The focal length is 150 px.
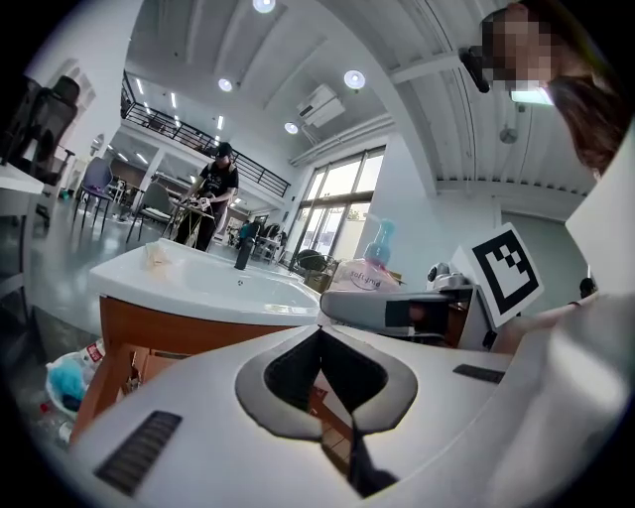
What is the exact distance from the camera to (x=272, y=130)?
5379 mm

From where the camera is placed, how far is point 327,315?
132 mm

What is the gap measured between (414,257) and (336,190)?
130.68 inches

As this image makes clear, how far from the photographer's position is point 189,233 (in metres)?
1.332

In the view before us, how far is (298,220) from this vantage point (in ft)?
18.765

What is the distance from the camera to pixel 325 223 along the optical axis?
4.514 meters

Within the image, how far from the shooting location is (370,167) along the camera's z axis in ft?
12.669

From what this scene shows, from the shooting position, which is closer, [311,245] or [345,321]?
[345,321]

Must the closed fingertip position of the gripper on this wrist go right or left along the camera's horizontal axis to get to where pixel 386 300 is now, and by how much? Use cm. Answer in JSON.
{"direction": "right", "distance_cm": 4.6}

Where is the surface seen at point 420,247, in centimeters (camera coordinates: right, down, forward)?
(162.6, -7.8, 215.2)

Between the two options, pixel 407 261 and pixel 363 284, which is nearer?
pixel 363 284

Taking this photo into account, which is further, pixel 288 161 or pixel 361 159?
pixel 288 161

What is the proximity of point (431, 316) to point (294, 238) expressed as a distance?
5509 mm

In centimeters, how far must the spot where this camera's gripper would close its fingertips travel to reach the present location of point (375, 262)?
7.8

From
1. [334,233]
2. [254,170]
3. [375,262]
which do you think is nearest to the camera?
[375,262]

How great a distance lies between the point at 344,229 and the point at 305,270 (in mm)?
2402

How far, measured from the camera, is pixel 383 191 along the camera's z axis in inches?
115.87

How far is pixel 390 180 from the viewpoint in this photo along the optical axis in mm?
2894

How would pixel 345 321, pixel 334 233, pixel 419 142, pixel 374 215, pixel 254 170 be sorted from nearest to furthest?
pixel 345 321 → pixel 419 142 → pixel 374 215 → pixel 334 233 → pixel 254 170

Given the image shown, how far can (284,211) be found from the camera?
6.089 meters

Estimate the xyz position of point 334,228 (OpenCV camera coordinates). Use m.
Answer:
(0.452, -0.664, 4.162)

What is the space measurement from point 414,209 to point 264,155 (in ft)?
20.327

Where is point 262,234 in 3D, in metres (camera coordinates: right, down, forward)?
(-2.103, -0.665, 5.421)

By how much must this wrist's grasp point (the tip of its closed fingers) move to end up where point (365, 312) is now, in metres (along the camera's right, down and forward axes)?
(0.031, -0.004, 0.007)

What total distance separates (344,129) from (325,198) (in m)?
2.734

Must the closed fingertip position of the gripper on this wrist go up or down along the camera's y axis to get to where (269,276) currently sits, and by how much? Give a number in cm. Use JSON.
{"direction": "down", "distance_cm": 4.7}

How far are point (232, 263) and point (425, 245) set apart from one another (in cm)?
256.0
